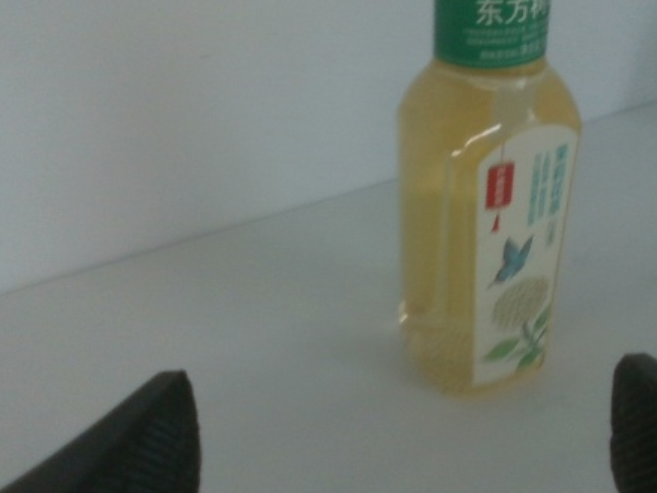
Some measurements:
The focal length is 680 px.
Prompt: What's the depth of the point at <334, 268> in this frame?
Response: About 16.5 in.

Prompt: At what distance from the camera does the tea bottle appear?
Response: About 9.4 in.

